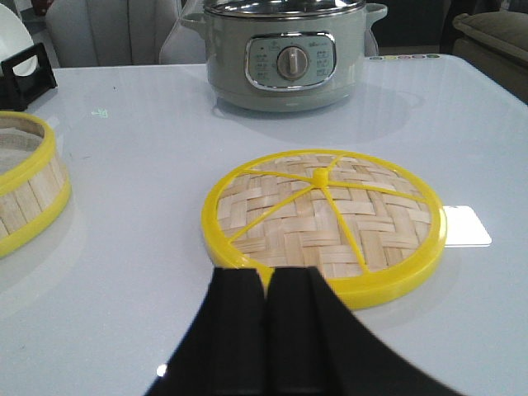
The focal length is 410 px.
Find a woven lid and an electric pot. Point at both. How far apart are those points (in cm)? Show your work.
Woven lid: pixel (322, 216), depth ≈ 34.4 cm
Electric pot: pixel (284, 54), depth ≈ 53.4 cm
Difference in the image plane ≈ 20.0 cm
Depth difference = 53.4 - 34.4 = 19.0 cm
Distance = √(difference in the image plane² + depth difference²) = √(20.0² + 19.0²) = 27.6 cm
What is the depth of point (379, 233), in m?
0.332
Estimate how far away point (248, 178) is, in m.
0.418
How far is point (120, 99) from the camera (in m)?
0.706
